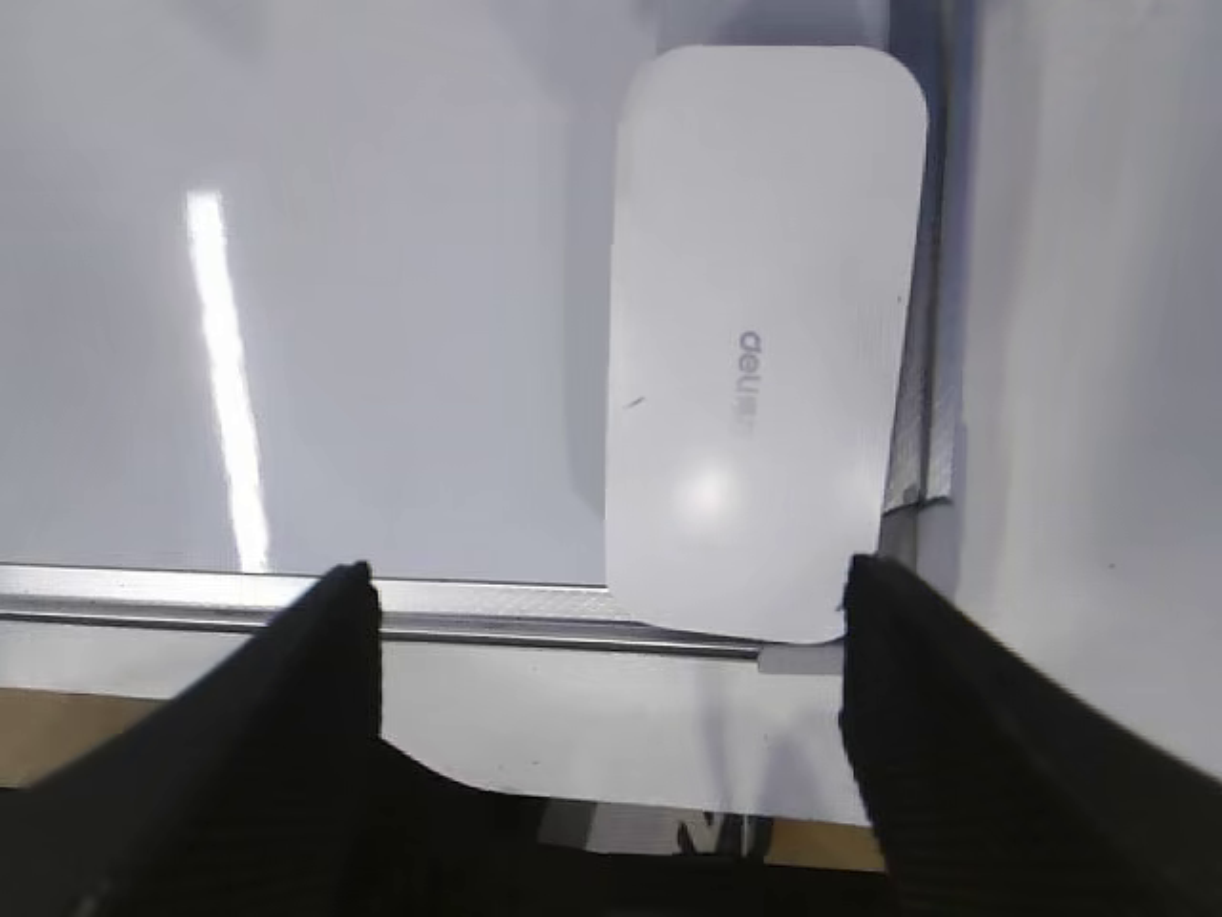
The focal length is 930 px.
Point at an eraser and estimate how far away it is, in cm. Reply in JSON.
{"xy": [764, 363], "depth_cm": 20.5}
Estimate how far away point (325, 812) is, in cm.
10.2
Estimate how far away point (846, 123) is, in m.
0.192
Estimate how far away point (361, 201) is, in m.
0.240
